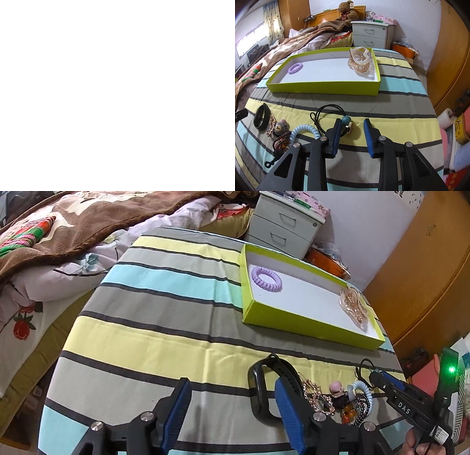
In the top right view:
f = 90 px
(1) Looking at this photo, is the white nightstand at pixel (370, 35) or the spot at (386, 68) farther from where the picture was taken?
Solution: The white nightstand at pixel (370, 35)
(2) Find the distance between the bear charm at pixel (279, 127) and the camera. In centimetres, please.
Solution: ~9.8 centimetres
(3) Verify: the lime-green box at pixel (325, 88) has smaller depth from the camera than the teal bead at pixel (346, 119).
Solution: No
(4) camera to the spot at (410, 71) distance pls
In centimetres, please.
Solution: ~20.4 centimetres
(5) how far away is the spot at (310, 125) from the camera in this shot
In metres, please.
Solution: ~0.120 metres
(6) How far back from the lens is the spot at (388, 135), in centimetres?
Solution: ~11.3 centimetres
